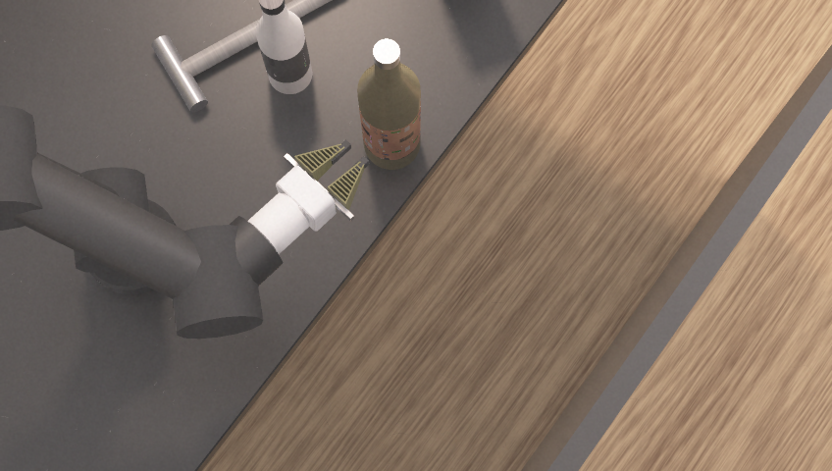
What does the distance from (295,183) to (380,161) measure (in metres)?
0.266

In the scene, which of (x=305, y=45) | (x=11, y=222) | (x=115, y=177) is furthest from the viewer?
(x=305, y=45)

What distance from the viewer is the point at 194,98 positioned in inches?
66.03

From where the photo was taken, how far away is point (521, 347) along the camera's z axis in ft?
7.738

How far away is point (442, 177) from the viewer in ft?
8.033

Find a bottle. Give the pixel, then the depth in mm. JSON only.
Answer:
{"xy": [284, 47], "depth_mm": 1567}

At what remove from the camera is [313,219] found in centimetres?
139.6

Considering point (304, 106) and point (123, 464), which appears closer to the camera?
point (123, 464)

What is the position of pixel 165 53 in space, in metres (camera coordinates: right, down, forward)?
(-0.337, -0.245, 1.695)

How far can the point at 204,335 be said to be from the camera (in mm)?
1398

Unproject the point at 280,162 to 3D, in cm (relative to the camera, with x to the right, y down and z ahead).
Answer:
(-18.1, -9.7, 168.1)

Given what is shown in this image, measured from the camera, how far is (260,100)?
1.704m

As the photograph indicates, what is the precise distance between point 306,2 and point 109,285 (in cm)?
46.4

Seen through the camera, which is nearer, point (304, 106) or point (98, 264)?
point (98, 264)

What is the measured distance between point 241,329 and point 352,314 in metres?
0.977

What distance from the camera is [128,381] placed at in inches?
63.12

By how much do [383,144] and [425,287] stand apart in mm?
834

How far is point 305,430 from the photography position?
7.607 ft
